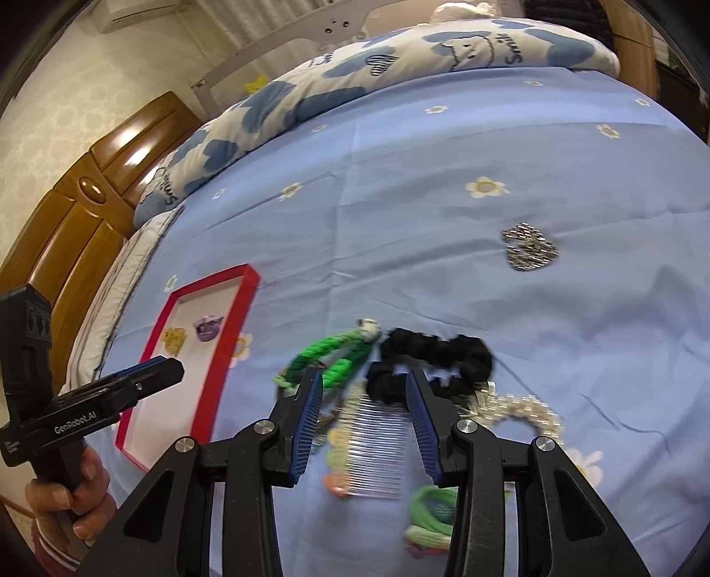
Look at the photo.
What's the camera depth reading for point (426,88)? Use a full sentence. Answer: Along the camera's viewing axis, point (426,88) is 53.2 centimetres out.
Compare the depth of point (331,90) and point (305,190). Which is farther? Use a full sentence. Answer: Ranking point (331,90) and point (305,190) by depth, the farther comes out as point (331,90).
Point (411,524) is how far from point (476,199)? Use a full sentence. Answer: Between point (476,199) and point (411,524), the distance is 30.7 centimetres.
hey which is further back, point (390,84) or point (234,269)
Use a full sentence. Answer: Comparing point (234,269) and point (390,84), the more distant object is point (390,84).
